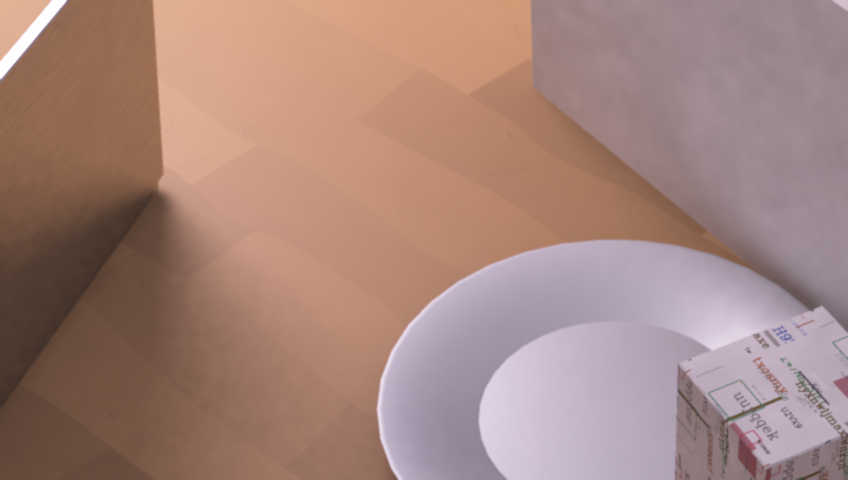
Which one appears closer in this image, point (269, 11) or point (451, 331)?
point (451, 331)

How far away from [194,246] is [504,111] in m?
0.223

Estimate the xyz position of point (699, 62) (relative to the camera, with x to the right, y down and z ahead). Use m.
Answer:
(0.156, -0.100, 1.319)

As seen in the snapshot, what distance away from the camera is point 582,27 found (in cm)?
141.5

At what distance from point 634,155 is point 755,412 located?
1.497 ft

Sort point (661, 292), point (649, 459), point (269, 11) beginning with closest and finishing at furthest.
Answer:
point (649, 459) < point (661, 292) < point (269, 11)

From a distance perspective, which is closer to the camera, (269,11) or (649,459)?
(649,459)

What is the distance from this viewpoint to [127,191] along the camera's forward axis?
1395mm

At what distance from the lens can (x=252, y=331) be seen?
4.417 ft

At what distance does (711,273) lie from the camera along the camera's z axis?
134.0 centimetres

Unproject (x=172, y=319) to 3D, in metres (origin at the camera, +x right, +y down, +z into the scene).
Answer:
(-0.146, 0.046, 1.357)

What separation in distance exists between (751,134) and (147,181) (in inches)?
14.61

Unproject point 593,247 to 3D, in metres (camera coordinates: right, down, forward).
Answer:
(0.099, 0.004, 1.359)

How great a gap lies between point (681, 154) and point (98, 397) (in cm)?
36.9

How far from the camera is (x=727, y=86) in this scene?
4.280 ft

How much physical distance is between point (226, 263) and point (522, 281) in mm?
181

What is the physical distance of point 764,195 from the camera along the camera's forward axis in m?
1.319

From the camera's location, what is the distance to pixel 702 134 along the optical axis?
1.349 m

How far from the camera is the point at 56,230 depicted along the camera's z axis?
4.300 ft

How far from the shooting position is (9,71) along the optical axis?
1.197 m

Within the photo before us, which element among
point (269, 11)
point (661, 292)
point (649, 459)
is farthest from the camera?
point (269, 11)

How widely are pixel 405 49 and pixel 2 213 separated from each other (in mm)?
385
